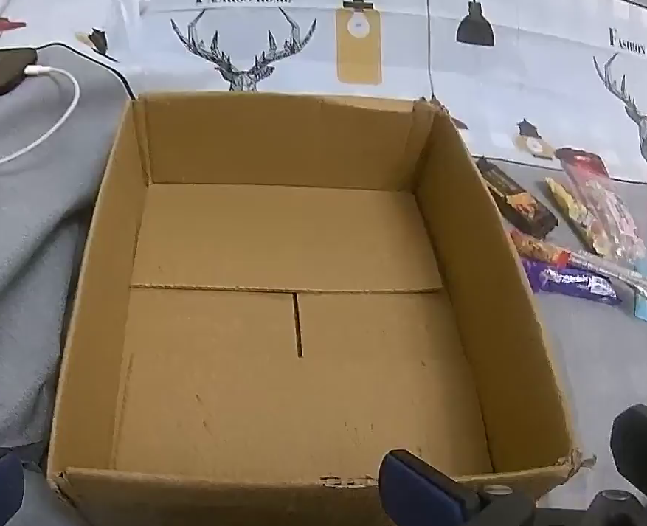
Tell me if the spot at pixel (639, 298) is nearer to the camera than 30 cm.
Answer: no
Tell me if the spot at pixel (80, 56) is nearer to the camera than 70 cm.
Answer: yes
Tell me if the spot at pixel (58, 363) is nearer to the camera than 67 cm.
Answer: yes
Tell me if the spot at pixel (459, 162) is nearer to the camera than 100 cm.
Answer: yes
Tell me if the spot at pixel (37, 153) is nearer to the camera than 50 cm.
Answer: yes
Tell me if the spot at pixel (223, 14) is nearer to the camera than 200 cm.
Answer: yes
